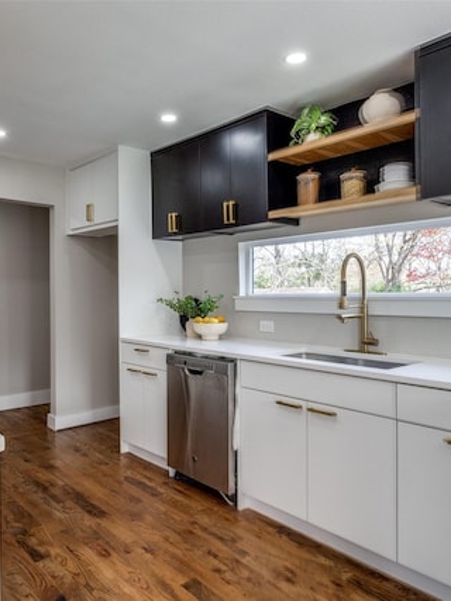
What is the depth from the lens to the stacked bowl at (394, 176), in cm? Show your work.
Opposite edges: (378, 176), (413, 176)
Real size across the line of sight ≈ 17.6 cm
Size in pixels = 413 - 378 = 35 px
Focal length ≈ 480 px
Distance from the camera = focal length · real size / size in pixels = 480 · 17.6 / 35 = 241.4 cm
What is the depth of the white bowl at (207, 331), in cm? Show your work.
Opposite edges: (192, 326), (228, 327)
Real size across the line of sight ≈ 26.3 cm
Size in pixels = √((228 - 192)² + (327 - 326)²) = 36 px
Distance from the camera = focal length · real size / size in pixels = 480 · 26.3 / 36 = 350.7 cm
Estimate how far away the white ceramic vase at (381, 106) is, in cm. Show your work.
Opposite edges: (358, 111), (404, 102)
Real size across the line of sight ≈ 24.5 cm
Size in pixels = √((404 - 358)² + (111 - 102)²) = 47 px
Distance from the camera = focal length · real size / size in pixels = 480 · 24.5 / 47 = 250.2 cm
